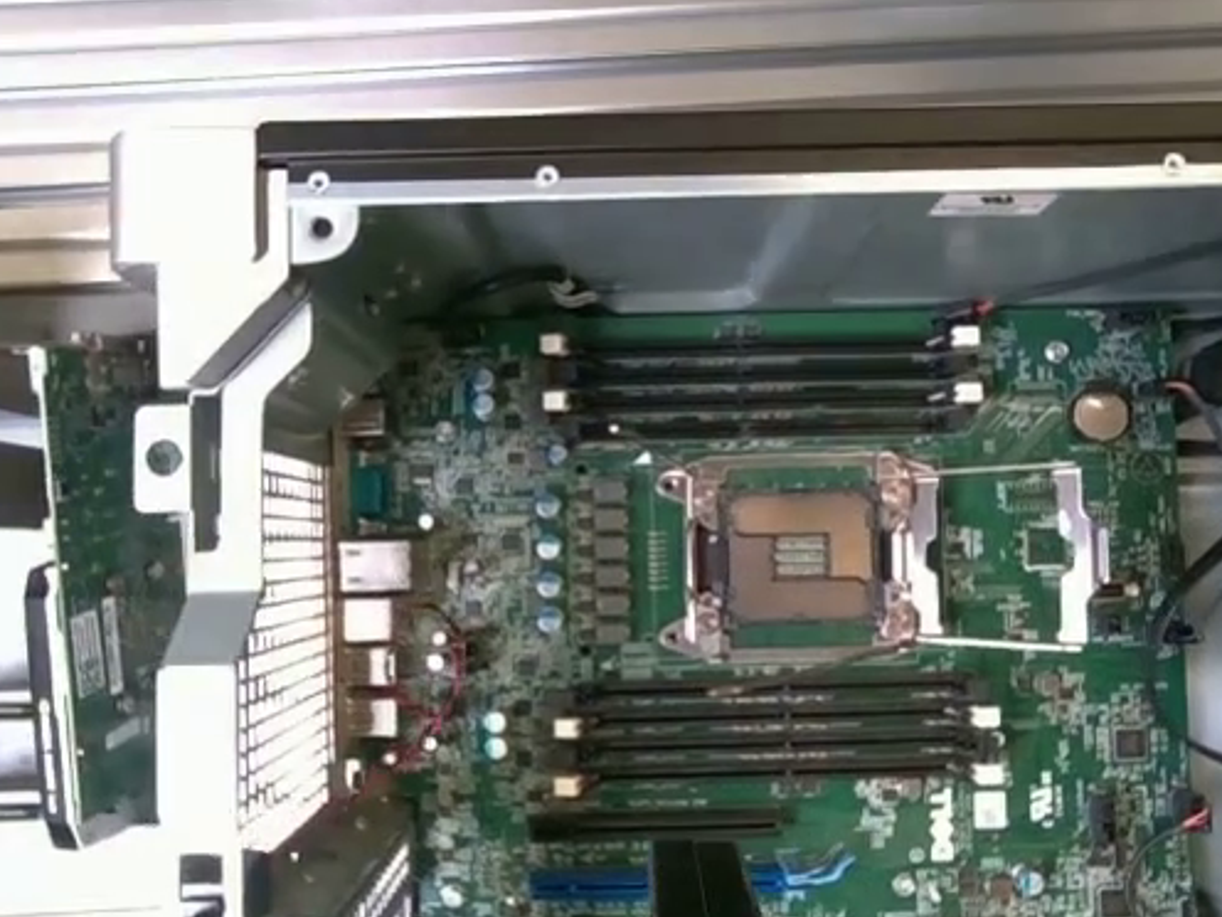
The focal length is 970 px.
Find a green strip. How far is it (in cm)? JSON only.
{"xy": [84, 575], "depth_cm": 29.9}
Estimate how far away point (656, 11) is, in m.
0.383
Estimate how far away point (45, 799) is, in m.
0.297
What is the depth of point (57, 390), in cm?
28.8
